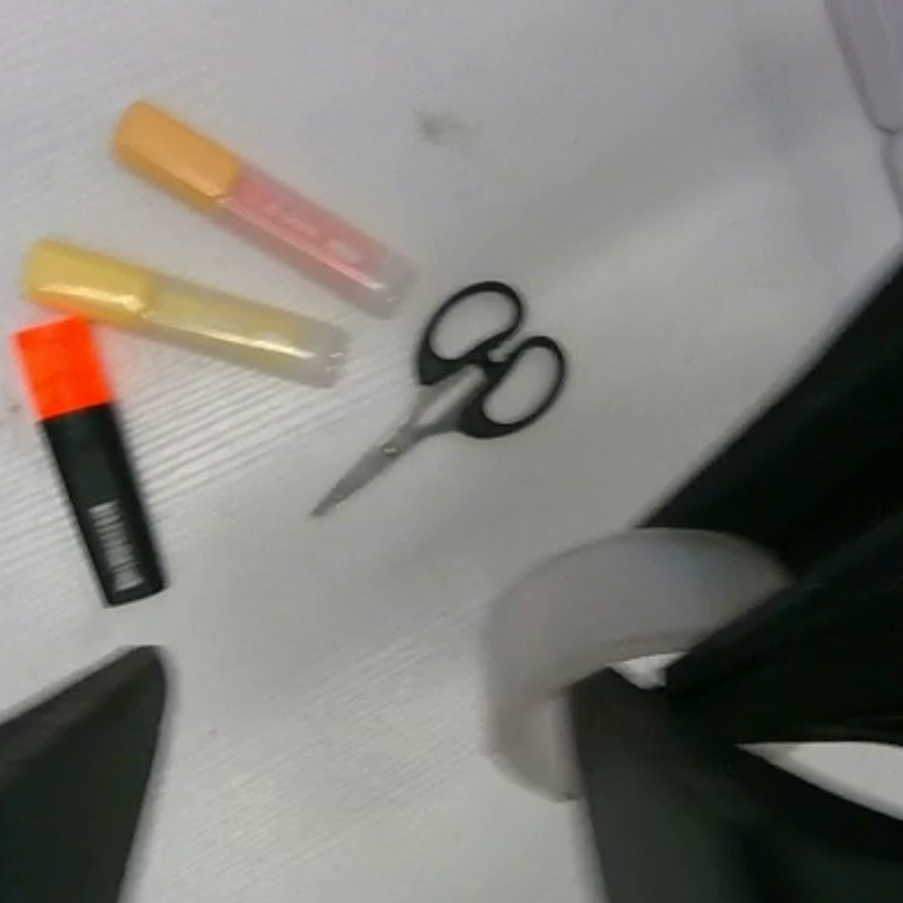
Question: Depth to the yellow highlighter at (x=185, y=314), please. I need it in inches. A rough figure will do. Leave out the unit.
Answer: 13

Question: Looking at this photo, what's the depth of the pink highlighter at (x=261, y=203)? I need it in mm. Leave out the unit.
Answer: 329

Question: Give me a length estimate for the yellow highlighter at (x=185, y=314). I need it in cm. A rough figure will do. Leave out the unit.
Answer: 12

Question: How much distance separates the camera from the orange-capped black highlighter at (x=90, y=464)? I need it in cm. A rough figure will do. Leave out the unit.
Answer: 33

